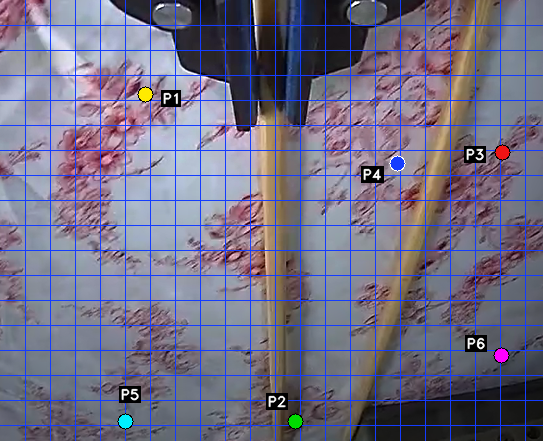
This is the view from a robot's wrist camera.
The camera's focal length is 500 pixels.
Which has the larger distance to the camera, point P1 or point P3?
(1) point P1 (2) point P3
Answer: (2)
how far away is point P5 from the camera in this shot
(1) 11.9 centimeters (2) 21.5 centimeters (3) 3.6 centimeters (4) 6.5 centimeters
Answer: (2)
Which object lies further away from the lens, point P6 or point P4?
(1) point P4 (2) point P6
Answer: (2)
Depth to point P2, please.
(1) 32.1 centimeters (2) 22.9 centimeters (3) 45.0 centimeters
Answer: (2)
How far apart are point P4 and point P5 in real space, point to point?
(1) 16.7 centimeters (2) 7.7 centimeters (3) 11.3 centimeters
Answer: (1)
